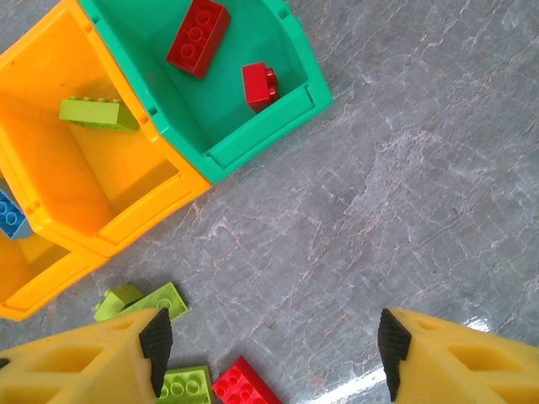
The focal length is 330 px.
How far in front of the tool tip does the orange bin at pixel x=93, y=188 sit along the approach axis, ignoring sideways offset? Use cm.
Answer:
It's 22.2 centimeters.
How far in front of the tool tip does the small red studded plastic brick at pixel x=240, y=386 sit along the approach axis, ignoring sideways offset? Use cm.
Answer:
It's 11.6 centimeters.
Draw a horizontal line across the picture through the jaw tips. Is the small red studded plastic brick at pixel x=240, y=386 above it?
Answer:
No.
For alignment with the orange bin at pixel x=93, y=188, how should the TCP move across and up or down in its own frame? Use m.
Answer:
To center the orange bin at pixel x=93, y=188 on the tool axis, the gripper moves 0.175 meters to the left and 0.058 meters down.
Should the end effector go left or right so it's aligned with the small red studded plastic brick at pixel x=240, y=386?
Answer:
Hmm, left.
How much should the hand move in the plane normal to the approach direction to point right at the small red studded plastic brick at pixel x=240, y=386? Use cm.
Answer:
It's 2.9 centimeters to the left and 19.9 centimeters down.
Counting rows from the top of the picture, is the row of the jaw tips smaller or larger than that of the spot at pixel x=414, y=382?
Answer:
The row number is smaller for the jaw tips.
